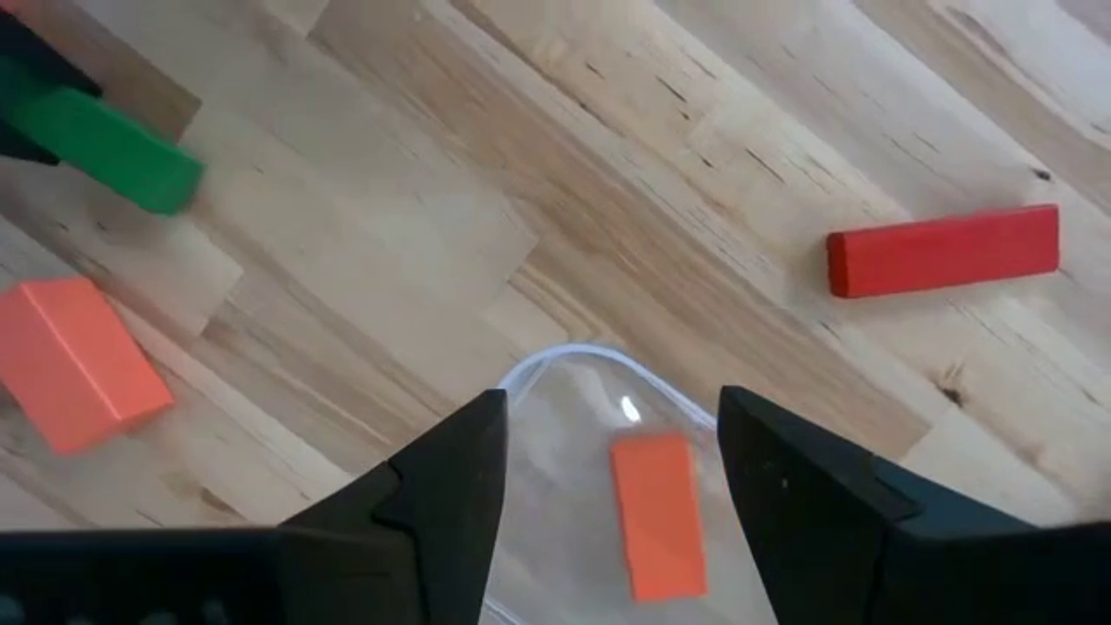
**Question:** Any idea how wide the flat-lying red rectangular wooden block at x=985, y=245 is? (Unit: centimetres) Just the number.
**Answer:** 2.4

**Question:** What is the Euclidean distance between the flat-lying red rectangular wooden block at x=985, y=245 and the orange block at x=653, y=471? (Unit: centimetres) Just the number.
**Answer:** 14.8

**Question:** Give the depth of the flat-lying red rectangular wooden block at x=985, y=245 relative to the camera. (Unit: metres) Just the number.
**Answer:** 0.204

